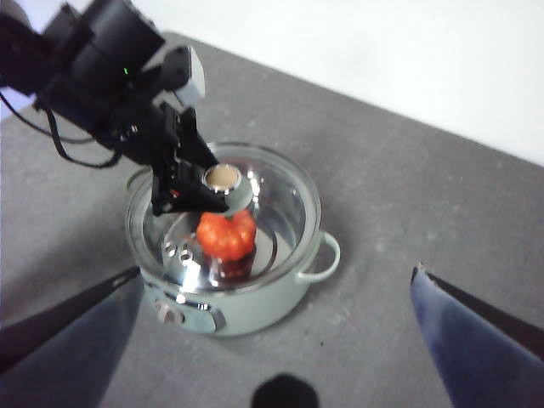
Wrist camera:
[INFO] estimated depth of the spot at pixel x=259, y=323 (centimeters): 48.0
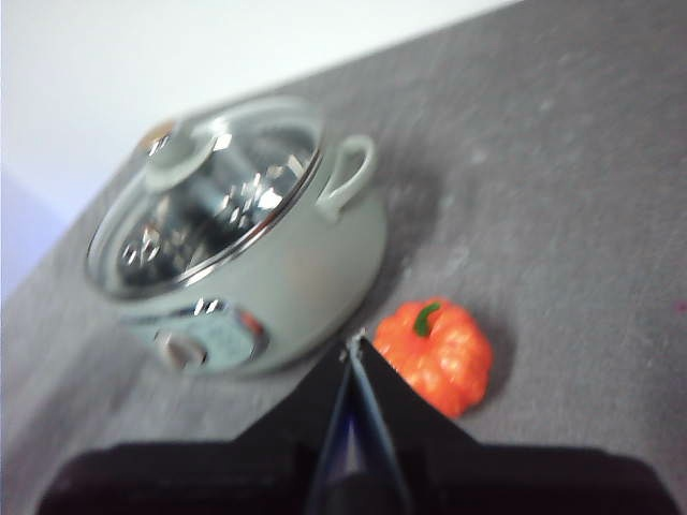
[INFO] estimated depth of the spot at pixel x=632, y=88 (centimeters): 45.1
